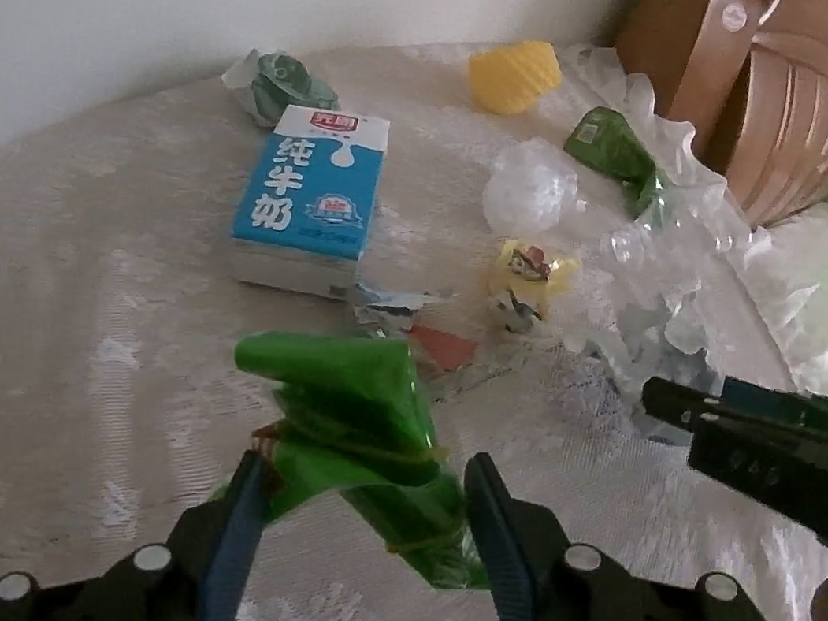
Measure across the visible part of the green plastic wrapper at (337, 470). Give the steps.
Real span ≈ 4.0 cm
Endpoints: (276, 488), (436, 443)
Span in pixels = √((436 − 276)² + (488 − 443)²) = 166 px
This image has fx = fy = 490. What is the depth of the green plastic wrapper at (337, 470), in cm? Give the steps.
Distance = focal length × real span / span in pixels = 490 × 4.0 / 166 = 11.8 cm
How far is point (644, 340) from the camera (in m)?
0.216
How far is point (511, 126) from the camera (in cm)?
34.0
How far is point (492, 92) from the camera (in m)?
0.315
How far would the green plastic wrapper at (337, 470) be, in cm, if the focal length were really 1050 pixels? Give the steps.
Distance = focal length × real span / span in pixels = 1050 × 4.0 / 166 = 25.3 cm
